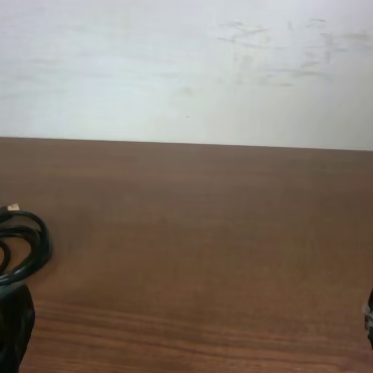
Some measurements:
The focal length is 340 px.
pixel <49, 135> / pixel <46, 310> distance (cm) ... 44.4
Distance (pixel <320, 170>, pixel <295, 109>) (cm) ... 11.9
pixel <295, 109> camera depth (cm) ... 57.5
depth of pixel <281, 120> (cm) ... 58.9
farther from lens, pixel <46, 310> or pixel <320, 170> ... pixel <320, 170>
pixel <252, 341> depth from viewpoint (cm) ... 27.3
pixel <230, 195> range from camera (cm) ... 47.2
